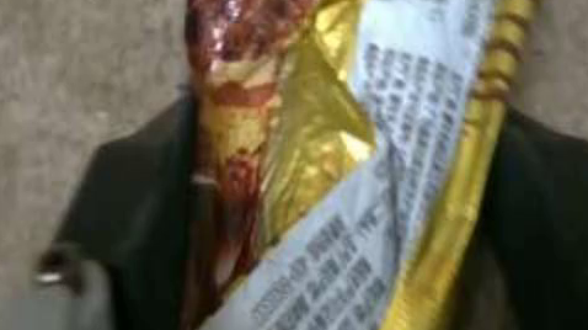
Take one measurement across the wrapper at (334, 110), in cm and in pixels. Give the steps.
True size ≈ 6.2 cm
Endpoints: (191, 73), (493, 152)
Size in pixels = √((493 − 191)² + (152 − 73)²) = 312 px
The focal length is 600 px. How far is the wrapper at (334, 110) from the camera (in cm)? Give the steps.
Distance from the camera = focal length × true size ÷ size in pixels = 600 × 6.2 ÷ 312 = 11.9 cm
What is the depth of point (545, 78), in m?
0.136
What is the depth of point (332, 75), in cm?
11.9
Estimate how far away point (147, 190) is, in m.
0.096
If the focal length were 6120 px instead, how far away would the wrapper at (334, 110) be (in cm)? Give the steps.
Distance from the camera = focal length × true size ÷ size in pixels = 6120 × 6.2 ÷ 312 = 121.6 cm
